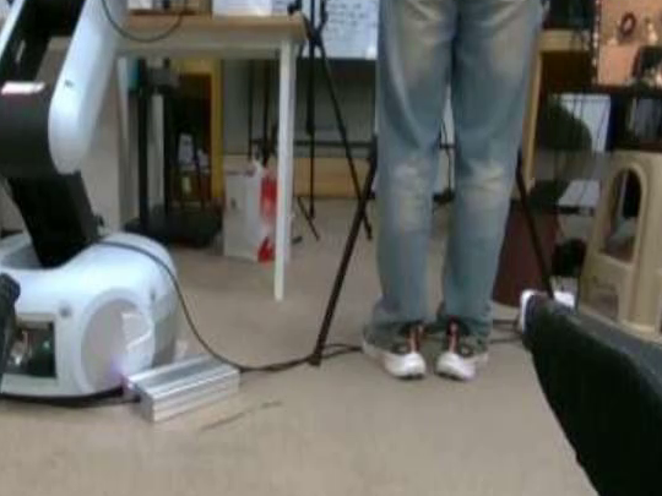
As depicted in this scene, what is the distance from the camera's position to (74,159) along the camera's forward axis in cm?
112.5

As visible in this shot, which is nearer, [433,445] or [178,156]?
[433,445]

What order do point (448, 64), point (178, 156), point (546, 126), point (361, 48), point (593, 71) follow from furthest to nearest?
point (361, 48) → point (178, 156) → point (546, 126) → point (593, 71) → point (448, 64)

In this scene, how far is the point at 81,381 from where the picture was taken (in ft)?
3.742

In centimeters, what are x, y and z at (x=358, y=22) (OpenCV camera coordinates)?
(13.2, -91.2, 340.4)

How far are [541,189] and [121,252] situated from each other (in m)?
1.936

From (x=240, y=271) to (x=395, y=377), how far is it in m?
0.856

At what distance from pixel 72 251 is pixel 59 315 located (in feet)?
0.599

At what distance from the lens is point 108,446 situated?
1057 millimetres

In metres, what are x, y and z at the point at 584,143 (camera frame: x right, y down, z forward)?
(1.013, -0.308, 2.663)

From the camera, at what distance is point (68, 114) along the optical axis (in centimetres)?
109.1

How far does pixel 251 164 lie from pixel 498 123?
107.9cm

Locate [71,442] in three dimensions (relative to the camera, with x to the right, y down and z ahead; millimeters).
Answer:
(-493, 278, 1054)

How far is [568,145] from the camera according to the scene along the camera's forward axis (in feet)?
8.746

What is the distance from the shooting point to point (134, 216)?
2.482 metres

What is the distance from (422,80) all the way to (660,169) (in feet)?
2.651

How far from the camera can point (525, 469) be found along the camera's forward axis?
1.111m

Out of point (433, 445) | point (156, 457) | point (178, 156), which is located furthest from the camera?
point (178, 156)

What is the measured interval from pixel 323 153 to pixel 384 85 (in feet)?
6.503

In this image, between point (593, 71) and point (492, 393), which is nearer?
point (492, 393)

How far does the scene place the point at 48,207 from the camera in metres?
1.201

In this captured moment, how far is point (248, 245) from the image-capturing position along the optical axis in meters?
2.187

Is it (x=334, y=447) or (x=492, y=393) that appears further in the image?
(x=492, y=393)
